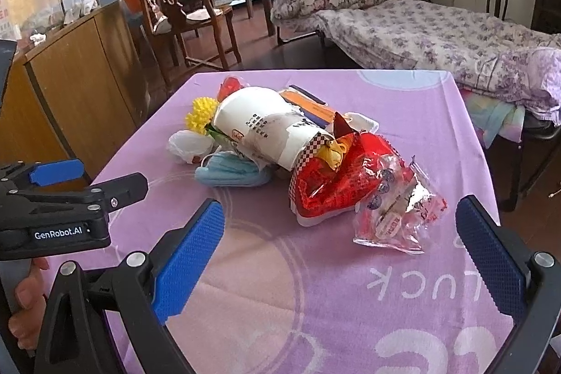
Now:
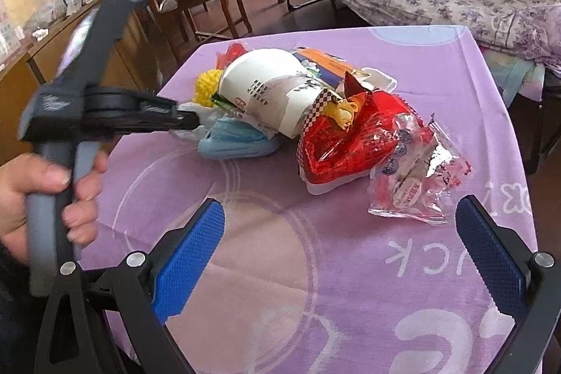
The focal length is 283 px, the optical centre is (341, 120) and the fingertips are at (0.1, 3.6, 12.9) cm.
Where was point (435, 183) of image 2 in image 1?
[414, 217]
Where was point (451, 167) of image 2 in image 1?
[429, 204]
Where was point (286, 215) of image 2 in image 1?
[276, 242]
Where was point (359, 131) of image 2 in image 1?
[347, 171]
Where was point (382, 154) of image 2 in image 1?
[366, 191]
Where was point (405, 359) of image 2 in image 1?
out of view
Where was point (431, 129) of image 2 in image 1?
[411, 169]
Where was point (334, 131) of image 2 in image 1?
[325, 172]
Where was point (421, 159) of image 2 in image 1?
[402, 196]
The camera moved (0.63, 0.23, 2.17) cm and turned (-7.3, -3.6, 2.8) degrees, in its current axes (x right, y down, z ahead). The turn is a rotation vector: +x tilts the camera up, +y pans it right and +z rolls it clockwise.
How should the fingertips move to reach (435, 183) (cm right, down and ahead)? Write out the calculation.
Match in image 1: (414, 217)
Lens distortion: small
Corrected for the turn = (414, 217) rotated by (7.3, 3.6, -2.8) degrees = (434, 176)
Disparity in y = 176 − 183 = -7 px, too small to triangulate
Depth by eye ≈ 16.7 cm
Right of the camera ≈ 5.9 cm
Down from the camera ≈ 4.0 cm
From the fingertips = (right, down, depth) − fingertips = (5.9, 4.0, 16.7) − (0.1, 3.6, 12.9) = (5.8, 0.4, 3.8) cm
Between the fingers? no
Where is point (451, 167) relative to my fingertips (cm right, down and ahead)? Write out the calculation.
Match in image 1: (429, 204)
Lens distortion: small
Corrected for the turn = (429, 204) rotated by (7.3, 3.6, -2.8) degrees = (449, 163)
Disparity in y = 163 − 167 = -4 px, too small to triangulate
Depth by eye ≈ 17.4 cm
Right of the camera ≈ 7.2 cm
Down from the camera ≈ 3.1 cm
From the fingertips = (right, down, depth) − fingertips = (7.2, 3.1, 17.4) − (0.1, 3.6, 12.9) = (7.1, -0.5, 4.5) cm
Between the fingers? no
